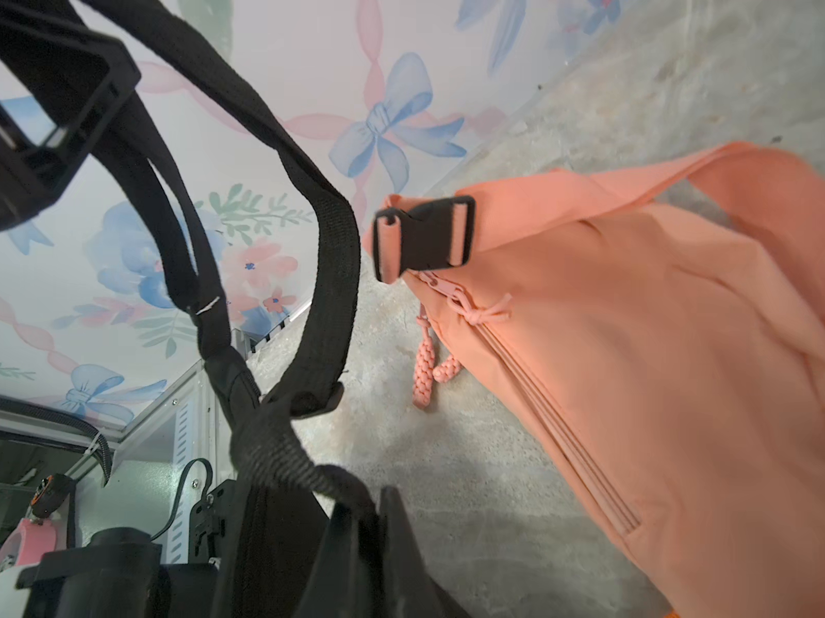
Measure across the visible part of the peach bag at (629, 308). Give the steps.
True size ≈ 21.3 cm
Edge pixels: (629, 169), (629, 558)
Size in the image = 558 − 169 = 389 px
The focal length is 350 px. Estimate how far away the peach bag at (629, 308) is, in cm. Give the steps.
Depth = focal length × true size ÷ size in the image = 350 × 21.3 ÷ 389 = 19.2 cm
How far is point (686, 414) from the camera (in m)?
0.180
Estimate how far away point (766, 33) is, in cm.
27.6
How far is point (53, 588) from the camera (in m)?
0.221
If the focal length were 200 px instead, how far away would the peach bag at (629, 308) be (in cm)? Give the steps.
Depth = focal length × true size ÷ size in the image = 200 × 21.3 ÷ 389 = 11.0 cm
